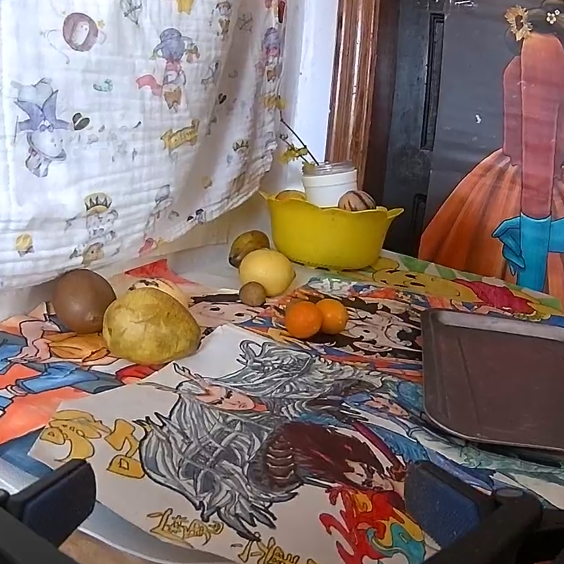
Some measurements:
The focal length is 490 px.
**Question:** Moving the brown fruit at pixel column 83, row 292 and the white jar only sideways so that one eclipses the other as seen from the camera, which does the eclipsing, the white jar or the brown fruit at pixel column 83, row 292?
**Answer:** the brown fruit

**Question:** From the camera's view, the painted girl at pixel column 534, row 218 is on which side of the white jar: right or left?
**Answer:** right

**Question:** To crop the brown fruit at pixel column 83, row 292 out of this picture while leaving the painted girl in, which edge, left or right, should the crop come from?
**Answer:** left

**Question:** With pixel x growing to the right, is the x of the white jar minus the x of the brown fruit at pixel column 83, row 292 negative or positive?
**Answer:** positive

